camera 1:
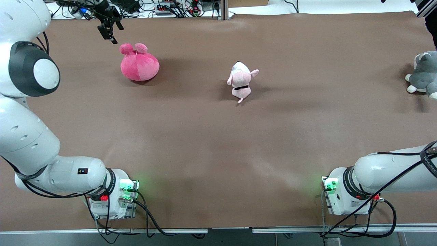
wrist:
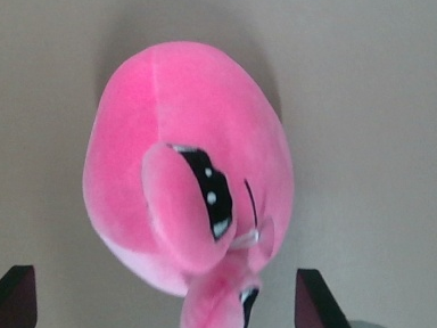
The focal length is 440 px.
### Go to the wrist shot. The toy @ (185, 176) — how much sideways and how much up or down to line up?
About 1 cm right and 4 cm up.

